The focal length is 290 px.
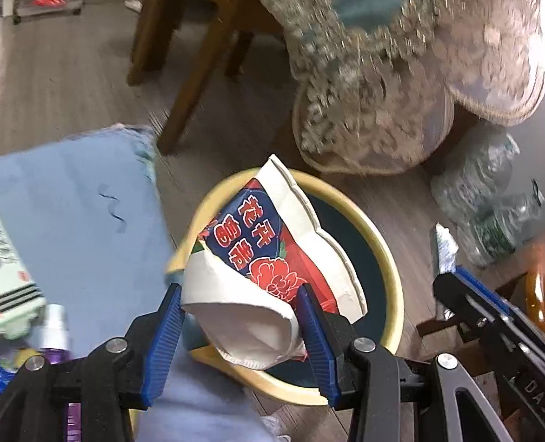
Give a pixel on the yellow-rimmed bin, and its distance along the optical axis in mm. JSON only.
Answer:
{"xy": [391, 290], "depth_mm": 326}

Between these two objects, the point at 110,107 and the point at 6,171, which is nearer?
the point at 6,171

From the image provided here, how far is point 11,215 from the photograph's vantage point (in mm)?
187

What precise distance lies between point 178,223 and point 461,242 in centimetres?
120.1

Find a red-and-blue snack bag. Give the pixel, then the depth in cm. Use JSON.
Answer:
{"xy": [268, 244], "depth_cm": 12.5}

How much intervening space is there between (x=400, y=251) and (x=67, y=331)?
87.5cm

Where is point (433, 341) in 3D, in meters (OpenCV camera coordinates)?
(0.492, 0.354, 0.704)

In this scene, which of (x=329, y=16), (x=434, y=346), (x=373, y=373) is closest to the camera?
(x=373, y=373)

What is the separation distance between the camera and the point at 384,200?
0.947 metres

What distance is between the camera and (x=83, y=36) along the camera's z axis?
74.6 centimetres

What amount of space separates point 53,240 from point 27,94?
0.680 m

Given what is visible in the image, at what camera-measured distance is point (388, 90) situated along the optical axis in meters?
0.255

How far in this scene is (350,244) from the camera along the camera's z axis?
0.379 m

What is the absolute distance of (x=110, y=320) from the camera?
19.3cm

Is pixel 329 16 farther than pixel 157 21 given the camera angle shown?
No

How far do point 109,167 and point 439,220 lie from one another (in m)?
1.233

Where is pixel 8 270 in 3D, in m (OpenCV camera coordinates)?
(-0.205, 0.040, 0.150)

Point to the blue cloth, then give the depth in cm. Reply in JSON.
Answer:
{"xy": [68, 207], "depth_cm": 22.1}

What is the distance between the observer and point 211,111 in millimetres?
790

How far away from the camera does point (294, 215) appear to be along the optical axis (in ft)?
0.442
